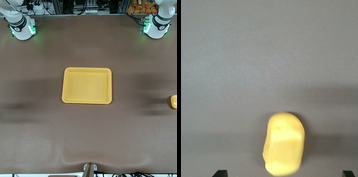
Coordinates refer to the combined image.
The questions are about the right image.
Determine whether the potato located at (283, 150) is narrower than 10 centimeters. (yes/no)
yes
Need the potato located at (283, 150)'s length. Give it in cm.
about 8.8 centimeters
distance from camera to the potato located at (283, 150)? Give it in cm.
about 25.8 centimeters
